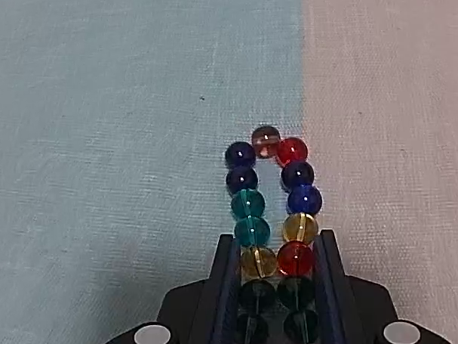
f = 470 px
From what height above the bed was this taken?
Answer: around 13.5 cm
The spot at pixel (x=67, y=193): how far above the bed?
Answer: around 0.0 cm
